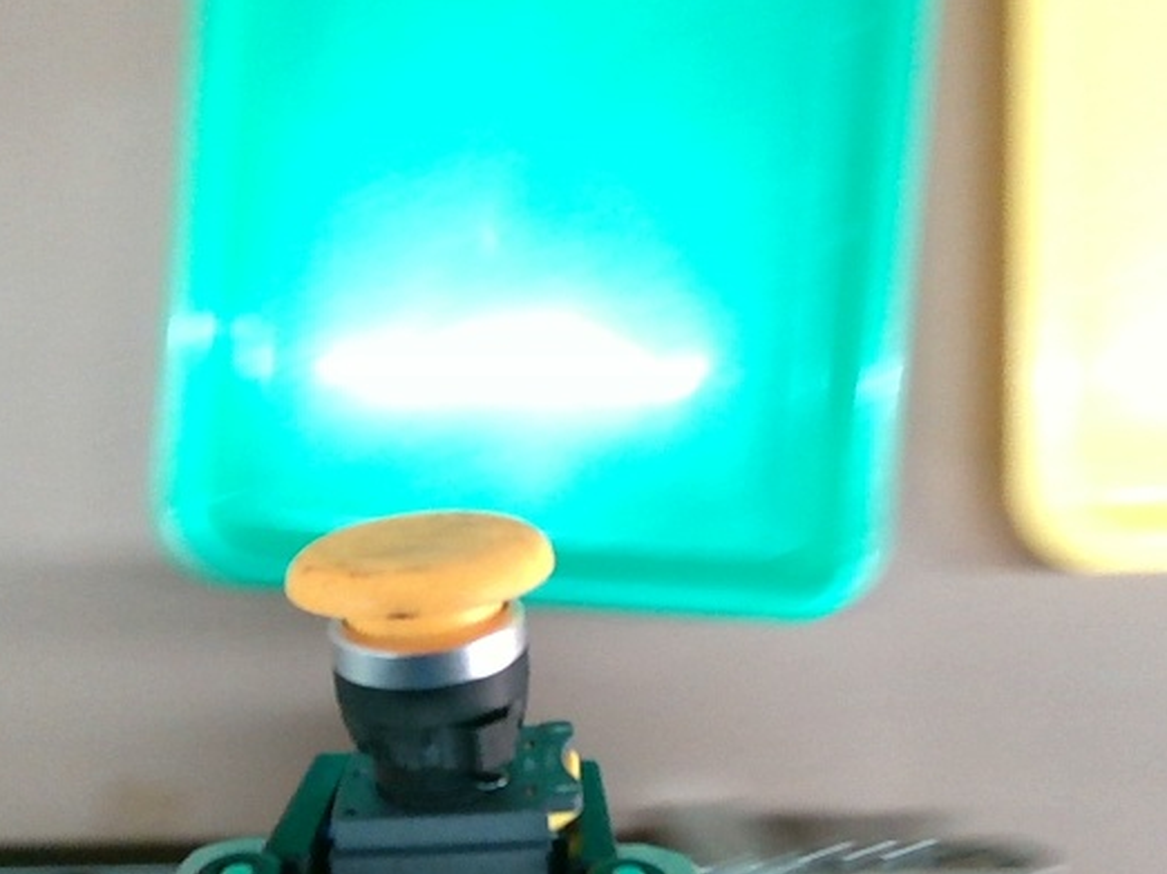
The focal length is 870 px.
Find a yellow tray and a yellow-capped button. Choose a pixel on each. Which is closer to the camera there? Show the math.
Yellow tray: at (1116, 468), depth ~ 34.0 cm
Yellow-capped button: at (414, 582), depth ~ 12.7 cm
Depths: 12.7 < 34.0
Closer: yellow-capped button
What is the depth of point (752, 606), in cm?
30.8
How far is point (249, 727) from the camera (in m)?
0.316
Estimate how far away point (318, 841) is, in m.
0.132
